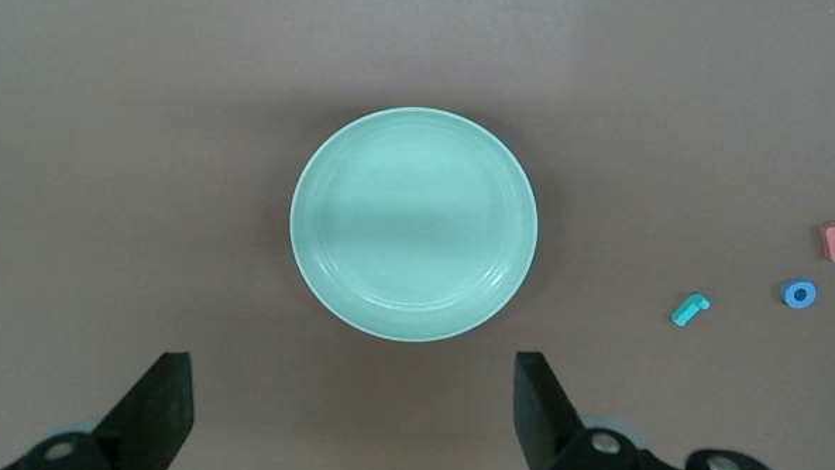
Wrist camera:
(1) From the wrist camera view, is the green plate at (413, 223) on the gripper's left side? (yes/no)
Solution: No
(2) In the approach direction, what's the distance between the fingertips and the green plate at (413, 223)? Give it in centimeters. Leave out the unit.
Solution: 29.4
